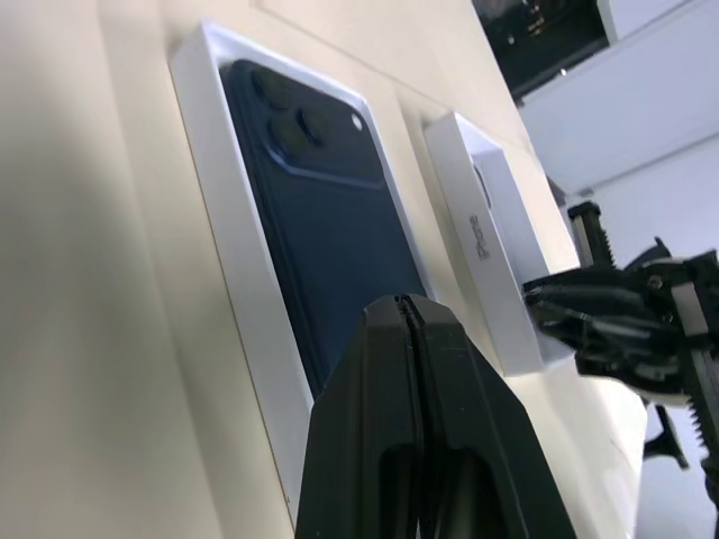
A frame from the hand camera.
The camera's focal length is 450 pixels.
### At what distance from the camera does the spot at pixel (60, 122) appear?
about 13 cm

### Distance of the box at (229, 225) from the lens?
about 15 cm

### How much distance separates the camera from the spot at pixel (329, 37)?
about 29 cm

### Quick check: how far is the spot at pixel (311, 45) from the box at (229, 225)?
about 17 cm

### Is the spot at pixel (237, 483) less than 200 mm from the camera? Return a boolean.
true

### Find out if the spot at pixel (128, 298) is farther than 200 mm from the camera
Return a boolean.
false

